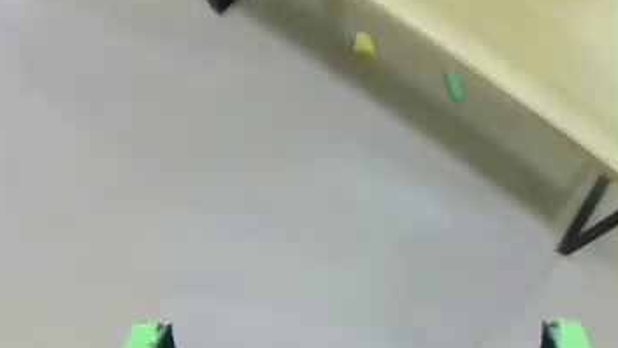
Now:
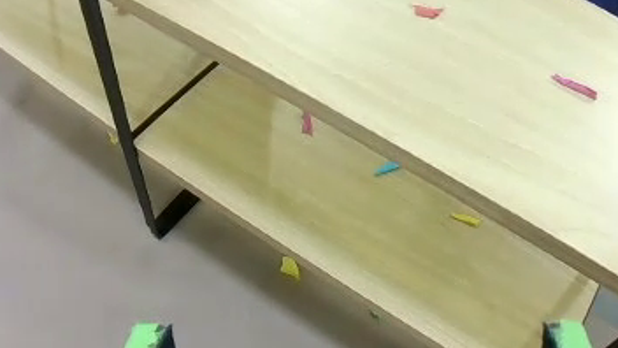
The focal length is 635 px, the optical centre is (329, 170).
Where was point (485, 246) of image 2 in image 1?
[592, 17]
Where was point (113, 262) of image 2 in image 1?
[168, 40]
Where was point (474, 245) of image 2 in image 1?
[581, 14]
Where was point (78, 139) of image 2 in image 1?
out of view
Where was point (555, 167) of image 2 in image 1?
out of view
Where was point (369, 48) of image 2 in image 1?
out of view
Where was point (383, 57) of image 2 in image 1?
out of view
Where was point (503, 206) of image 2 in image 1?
out of view
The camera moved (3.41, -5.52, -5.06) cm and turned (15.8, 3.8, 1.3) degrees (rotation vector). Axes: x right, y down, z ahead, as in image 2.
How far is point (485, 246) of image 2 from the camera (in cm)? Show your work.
Match in image 1: (592, 17)
Lens distortion: too large to triangulate
Depth by eye ~ 49.7 cm
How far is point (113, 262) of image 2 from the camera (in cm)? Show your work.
Match in image 1: (168, 40)
Lens distortion: too large to triangulate
Depth by eye ~ 64.1 cm
